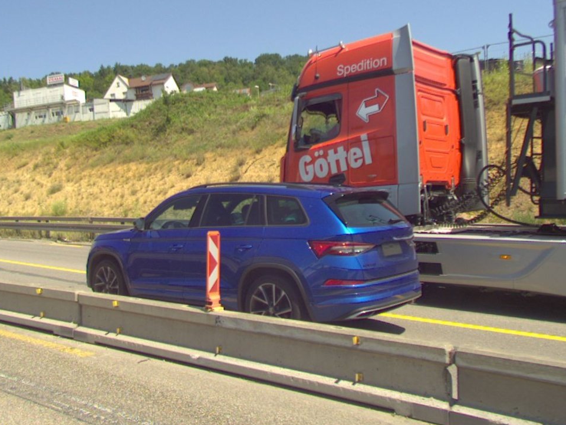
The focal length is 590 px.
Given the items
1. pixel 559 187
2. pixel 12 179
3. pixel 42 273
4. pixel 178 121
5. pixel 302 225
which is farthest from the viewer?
pixel 12 179

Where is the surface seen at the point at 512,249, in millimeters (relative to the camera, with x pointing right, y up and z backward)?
(2743, -437, -7542)

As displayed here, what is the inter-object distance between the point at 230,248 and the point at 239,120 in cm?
2430

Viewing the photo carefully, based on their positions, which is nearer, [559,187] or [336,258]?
[336,258]

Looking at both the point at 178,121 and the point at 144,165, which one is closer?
the point at 144,165

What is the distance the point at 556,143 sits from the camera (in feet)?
24.9

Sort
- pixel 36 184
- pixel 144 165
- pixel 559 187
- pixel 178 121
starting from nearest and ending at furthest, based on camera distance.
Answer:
1. pixel 559 187
2. pixel 144 165
3. pixel 178 121
4. pixel 36 184

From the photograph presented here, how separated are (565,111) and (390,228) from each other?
184 inches

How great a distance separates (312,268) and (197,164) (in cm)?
2244

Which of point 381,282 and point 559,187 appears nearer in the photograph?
point 381,282

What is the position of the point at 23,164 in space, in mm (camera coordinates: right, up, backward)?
(-18880, 3409, -40947)

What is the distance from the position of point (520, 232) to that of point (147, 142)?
2787cm

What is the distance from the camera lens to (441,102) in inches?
317

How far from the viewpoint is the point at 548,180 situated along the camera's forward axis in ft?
25.3

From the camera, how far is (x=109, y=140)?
36182 millimetres

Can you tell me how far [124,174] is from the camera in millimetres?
30963

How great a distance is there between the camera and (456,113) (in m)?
7.85

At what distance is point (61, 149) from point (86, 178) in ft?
27.7

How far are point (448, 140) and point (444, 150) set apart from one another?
14 cm

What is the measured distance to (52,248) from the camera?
1883cm

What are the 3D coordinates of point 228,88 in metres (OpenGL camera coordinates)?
(-3.82, 8.31, -40.25)

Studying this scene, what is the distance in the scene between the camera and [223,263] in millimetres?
5323

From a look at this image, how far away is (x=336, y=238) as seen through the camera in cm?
563
